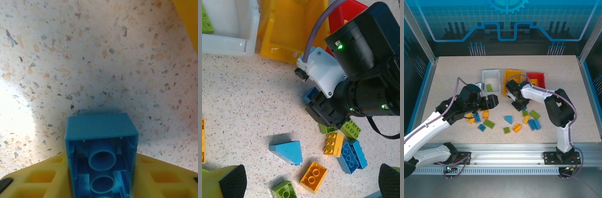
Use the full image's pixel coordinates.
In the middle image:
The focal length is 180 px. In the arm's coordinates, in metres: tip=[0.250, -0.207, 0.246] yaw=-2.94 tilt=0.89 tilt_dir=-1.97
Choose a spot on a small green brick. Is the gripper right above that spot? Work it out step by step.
Small green brick: at (284, 193)
Spot straight below the gripper: (229, 158)
Gap right in the image ≈ 0.090 m
Gap up in the image ≈ -0.059 m
Image right, in the arm's axes = (cos(yaw), sin(yaw)) = (cos(-2.94), sin(-2.94)) = (-0.980, -0.200)
Image up, in the arm's axes = (-sin(yaw), cos(yaw)) = (0.200, -0.980)
Move = gap right * image right + gap up * image up = 0.090 * (-0.980, -0.200) + (-0.059) * (0.200, -0.980) = (-0.100, 0.040) m
Target = tip + move = (0.250, -0.207) + (-0.100, 0.040) = (0.150, -0.167) m
Distance to move = sqrt((-0.100)^2 + 0.040^2) = 0.108 m
Lined up (within 0.02 m)? 0.108 >= 0.02, so no
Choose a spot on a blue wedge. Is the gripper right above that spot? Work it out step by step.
Blue wedge: at (286, 152)
Spot straight below the gripper: (229, 158)
Gap right in the image ≈ 0.085 m
Gap up in the image ≈ 0.010 m
Image right, in the arm's axes = (cos(yaw), sin(yaw)) = (cos(-2.94), sin(-2.94)) = (-0.980, -0.200)
Image up, in the arm's axes = (-sin(yaw), cos(yaw)) = (0.200, -0.980)
Move = gap right * image right + gap up * image up = 0.085 * (-0.980, -0.200) + 0.010 * (0.200, -0.980) = (-0.081, -0.027) m
Target = tip + move = (0.250, -0.207) + (-0.081, -0.027) = (0.169, -0.234) m
Distance to move = sqrt((-0.081)^2 + (-0.027)^2) = 0.085 m
Lined up (within 0.02 m)? 0.085 >= 0.02, so no
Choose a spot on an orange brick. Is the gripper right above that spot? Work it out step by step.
Orange brick: at (313, 176)
Spot straight below the gripper: (229, 158)
Gap right in the image ≈ 0.147 m
Gap up in the image ≈ -0.035 m
Image right, in the arm's axes = (cos(yaw), sin(yaw)) = (cos(-2.94), sin(-2.94)) = (-0.980, -0.200)
Image up, in the arm's axes = (-sin(yaw), cos(yaw)) = (0.200, -0.980)
Move = gap right * image right + gap up * image up = 0.147 * (-0.980, -0.200) + (-0.035) * (0.200, -0.980) = (-0.151, 0.005) m
Target = tip + move = (0.250, -0.207) + (-0.151, 0.005) = (0.099, -0.202) m
Distance to move = sqrt((-0.151)^2 + 0.005^2) = 0.151 m
Lined up (within 0.02 m)? 0.151 >= 0.02, so no
